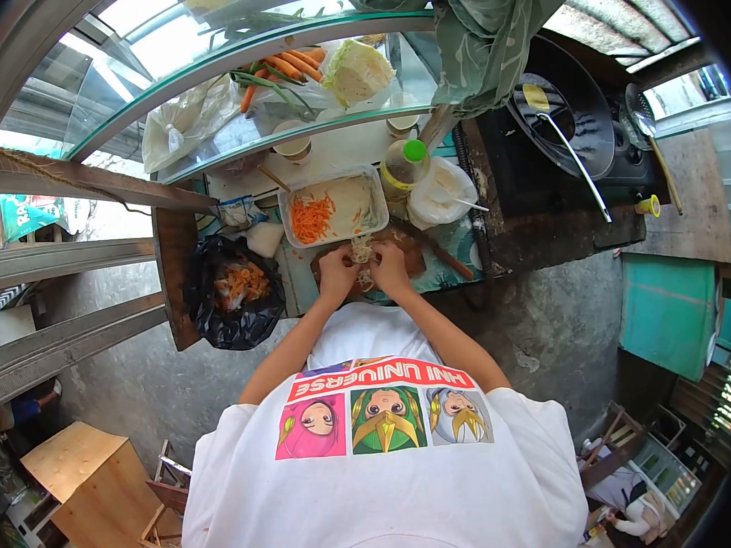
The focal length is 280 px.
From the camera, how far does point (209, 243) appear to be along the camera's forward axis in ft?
1.59

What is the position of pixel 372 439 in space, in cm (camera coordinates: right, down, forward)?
(0.8, 14.6, 21.8)

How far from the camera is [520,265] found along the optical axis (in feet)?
1.98

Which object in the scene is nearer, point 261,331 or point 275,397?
point 275,397

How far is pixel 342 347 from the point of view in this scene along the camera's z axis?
1.412 ft

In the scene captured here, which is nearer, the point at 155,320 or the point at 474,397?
the point at 474,397

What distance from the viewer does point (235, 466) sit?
184 mm

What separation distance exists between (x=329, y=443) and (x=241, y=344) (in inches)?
14.10

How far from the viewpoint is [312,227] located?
0.57 m

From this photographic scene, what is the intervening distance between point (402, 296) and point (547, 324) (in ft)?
4.58

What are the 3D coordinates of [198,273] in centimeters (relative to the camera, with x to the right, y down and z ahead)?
(-34.0, -0.4, 50.1)

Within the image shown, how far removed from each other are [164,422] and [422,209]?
2135mm

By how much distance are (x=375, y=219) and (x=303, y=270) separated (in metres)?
0.19

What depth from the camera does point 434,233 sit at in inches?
23.43

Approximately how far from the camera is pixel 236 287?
56.0cm

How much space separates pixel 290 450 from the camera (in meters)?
0.20

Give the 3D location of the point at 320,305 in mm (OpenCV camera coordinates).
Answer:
(-75, 52, 465)

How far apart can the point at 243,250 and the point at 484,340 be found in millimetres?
1357

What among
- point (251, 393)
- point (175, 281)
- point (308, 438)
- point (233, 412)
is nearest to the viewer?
point (308, 438)

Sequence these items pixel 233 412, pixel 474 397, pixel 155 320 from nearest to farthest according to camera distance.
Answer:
1. pixel 474 397
2. pixel 233 412
3. pixel 155 320

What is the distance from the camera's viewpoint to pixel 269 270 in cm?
57.0

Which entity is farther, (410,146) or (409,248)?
(409,248)

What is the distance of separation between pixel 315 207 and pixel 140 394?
6.496ft
